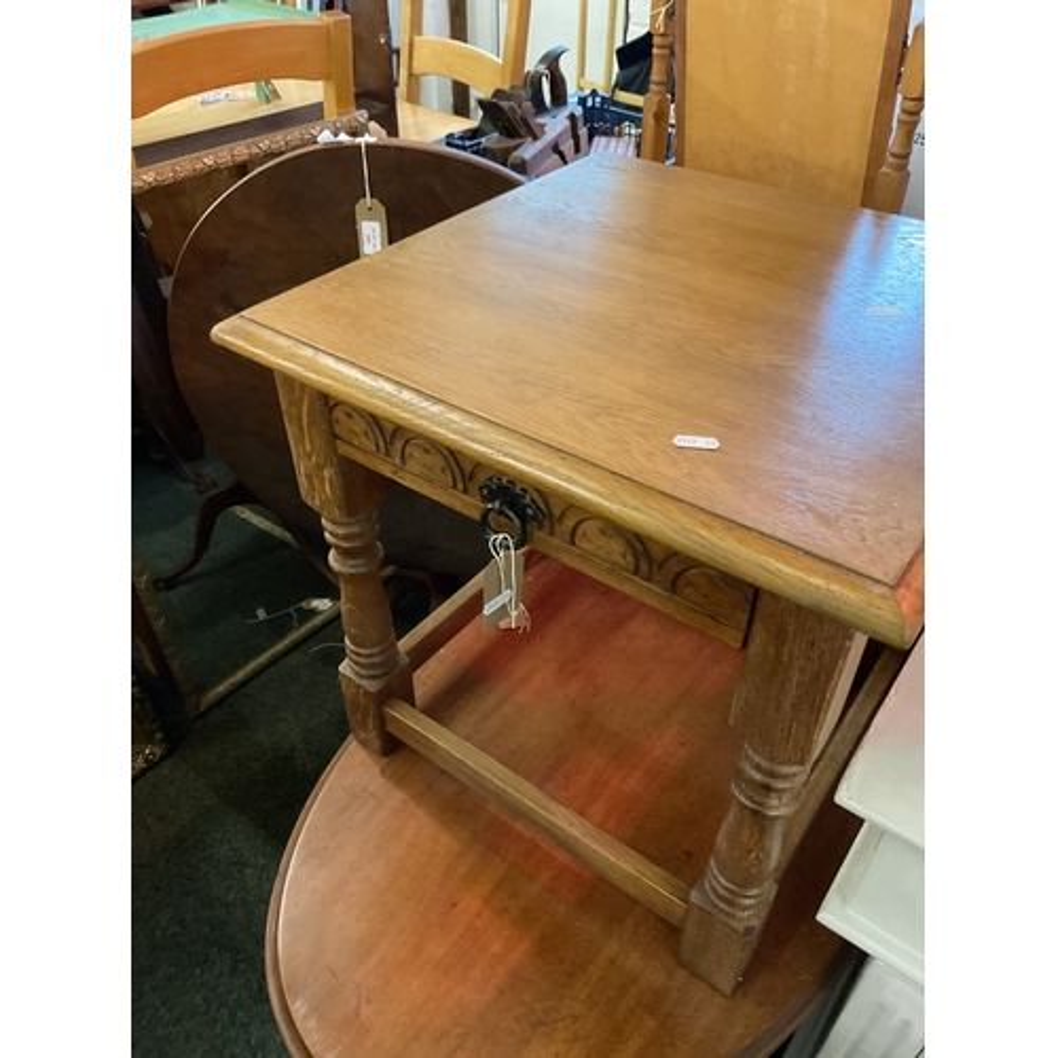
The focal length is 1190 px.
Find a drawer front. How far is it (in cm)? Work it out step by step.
Position in the image: (557, 527)
Endpoints: (333, 422), (748, 621)
Span in the image = √((748 − 333)² + (621 − 422)²) = 460 px
Actual span ≈ 29.9 cm
Distance from the camera = focal length × actual span ÷ span in the image = 1190 × 29.9 ÷ 460 = 77.3 cm
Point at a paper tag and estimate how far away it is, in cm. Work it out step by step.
Position in the image: (502, 591)
Endpoints: (496, 627), (508, 551)
Span in the image = √((508 − 496)² + (627 − 551)²) = 77 px
Actual span ≈ 5.5 cm
Distance from the camera = focal length × actual span ÷ span in the image = 1190 × 5.5 ÷ 77 = 85.0 cm
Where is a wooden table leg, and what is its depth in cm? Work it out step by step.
Position in the image: (764, 779)
Endpoints: (709, 982), (811, 614)
Span in the image = √((811 − 709)² + (982 − 614)²) = 382 px
Actual span ≈ 24.4 cm
Distance from the camera = focal length × actual span ÷ span in the image = 1190 × 24.4 ÷ 382 = 76.0 cm
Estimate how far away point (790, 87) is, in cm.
113.9
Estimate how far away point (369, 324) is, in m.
0.832
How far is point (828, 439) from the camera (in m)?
0.732
